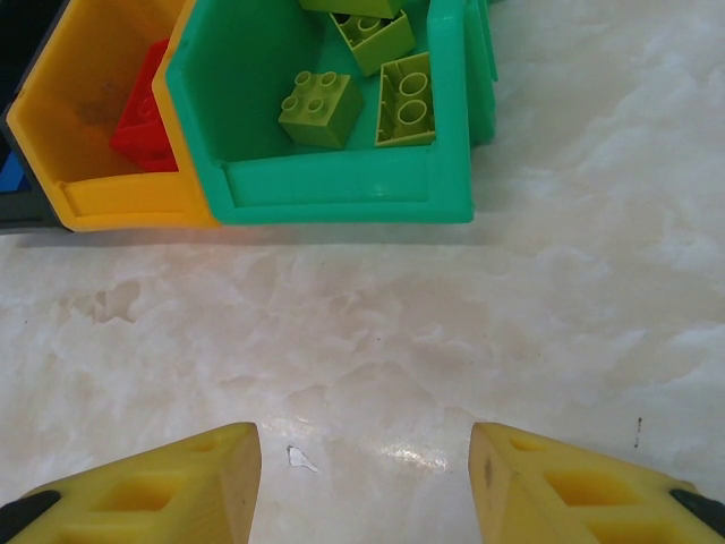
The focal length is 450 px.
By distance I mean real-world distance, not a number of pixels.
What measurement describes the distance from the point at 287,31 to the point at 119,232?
0.168 metres

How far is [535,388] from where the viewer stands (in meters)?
0.157

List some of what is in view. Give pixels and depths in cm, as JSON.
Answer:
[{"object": "green container", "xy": [340, 188], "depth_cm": 17.7}, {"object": "orange container", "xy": [125, 198], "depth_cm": 23.3}, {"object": "red lego", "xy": [145, 125], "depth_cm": 23.1}]

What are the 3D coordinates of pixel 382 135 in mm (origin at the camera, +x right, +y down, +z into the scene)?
(9, -64, 201)

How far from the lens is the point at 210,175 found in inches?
7.74

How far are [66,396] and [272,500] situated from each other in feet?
0.515

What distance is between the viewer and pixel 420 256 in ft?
0.639

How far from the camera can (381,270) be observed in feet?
0.657

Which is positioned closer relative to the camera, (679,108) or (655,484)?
(655,484)

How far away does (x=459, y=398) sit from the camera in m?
0.166

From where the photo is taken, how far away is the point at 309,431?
0.186m

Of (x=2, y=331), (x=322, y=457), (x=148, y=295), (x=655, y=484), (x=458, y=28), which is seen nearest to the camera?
(x=655, y=484)

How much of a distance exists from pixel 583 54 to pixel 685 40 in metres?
0.037

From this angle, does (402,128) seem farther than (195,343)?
No

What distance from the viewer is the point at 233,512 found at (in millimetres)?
77

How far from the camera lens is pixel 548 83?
200 millimetres

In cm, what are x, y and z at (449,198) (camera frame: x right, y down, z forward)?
(3.1, -2.8, 15.9)

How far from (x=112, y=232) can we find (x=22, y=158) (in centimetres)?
6.6
